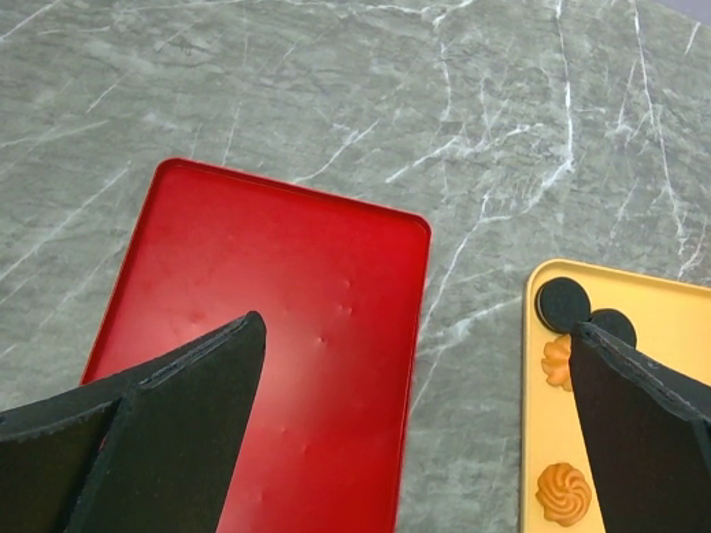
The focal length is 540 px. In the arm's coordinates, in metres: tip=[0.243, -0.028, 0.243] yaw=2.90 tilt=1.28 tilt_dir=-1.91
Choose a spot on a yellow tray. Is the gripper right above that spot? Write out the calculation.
Yellow tray: pixel (692, 332)
Spot straight below the gripper: (313, 415)
Gap right in the picture ≈ 0.320 m
Gap up in the picture ≈ 0.086 m
Picture right, in the arm's axes = (cos(yaw), sin(yaw)) = (cos(2.90), sin(2.90)) = (-0.971, 0.239)
Picture up, in the arm's axes = (-sin(yaw), cos(yaw)) = (-0.239, -0.971)
Move = gap right × picture right + gap up × picture up = 0.320 × (-0.971, 0.239) + 0.086 × (-0.239, -0.971) = (-0.331, -0.007) m
Target = tip + move = (0.243, -0.028) + (-0.331, -0.007) = (-0.088, -0.035) m
Length of the move = √((-0.331)² + (-0.007)²) = 0.331 m
Lined up (within 0.02 m)? 0.331 ≥ 0.02, so no
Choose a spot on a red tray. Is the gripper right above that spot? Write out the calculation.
Red tray: pixel (226, 243)
Spot straight below the gripper: (313, 415)
Gap right in the picture ≈ -0.072 m
Gap up in the picture ≈ 0.112 m
Picture right, in the arm's axes = (cos(yaw), sin(yaw)) = (cos(2.90), sin(2.90)) = (-0.971, 0.239)
Picture up, in the arm's axes = (-sin(yaw), cos(yaw)) = (-0.239, -0.971)
Move = gap right × picture right + gap up × picture up = -0.072 × (-0.971, 0.239) + 0.112 × (-0.239, -0.971) = (0.043, -0.126) m
Target = tip + move = (0.243, -0.028) + (0.043, -0.126) = (0.286, -0.154) m
Length of the move = √(0.043² + (-0.126)²) = 0.133 m
Lined up (within 0.02 m)? 0.133 ≥ 0.02, so no
